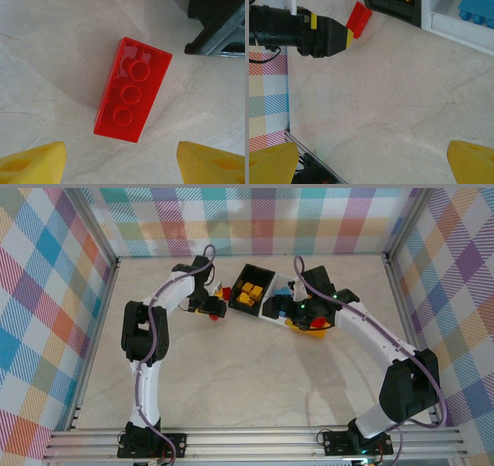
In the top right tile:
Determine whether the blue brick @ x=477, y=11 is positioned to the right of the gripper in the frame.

yes

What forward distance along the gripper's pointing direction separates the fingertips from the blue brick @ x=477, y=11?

The fingertips would draw even with the blue brick @ x=477, y=11 after a forward move of 119 millimeters.

